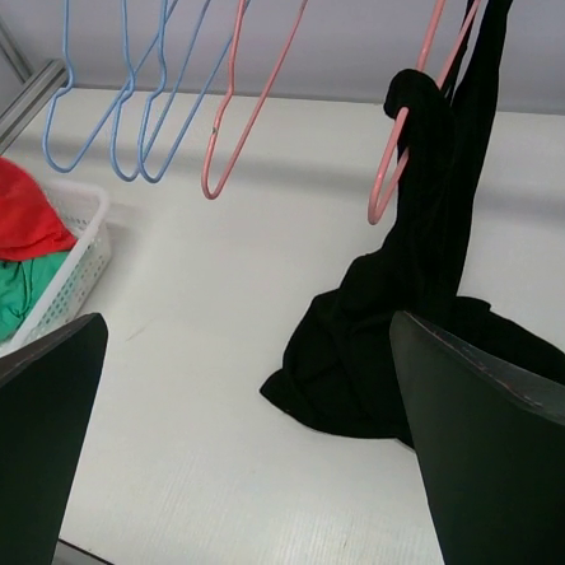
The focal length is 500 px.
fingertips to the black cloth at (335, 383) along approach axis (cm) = 15.8
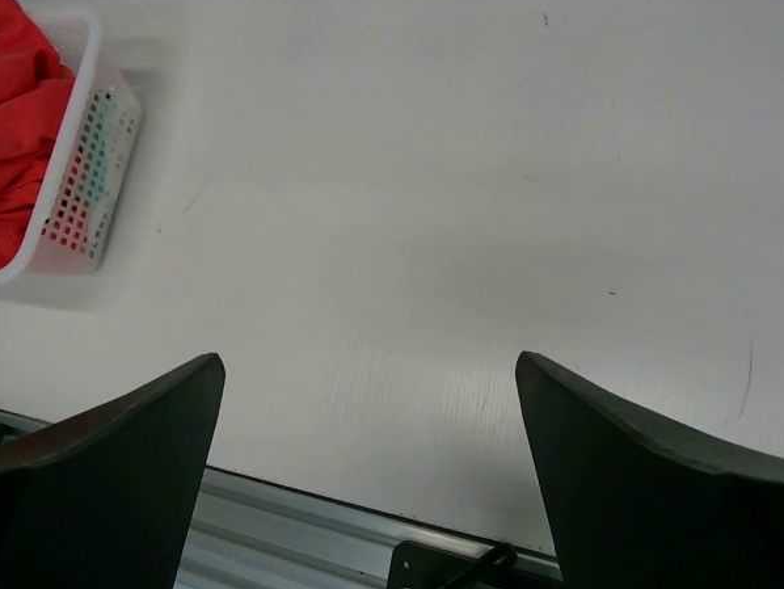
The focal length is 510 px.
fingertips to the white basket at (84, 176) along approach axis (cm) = 30.8
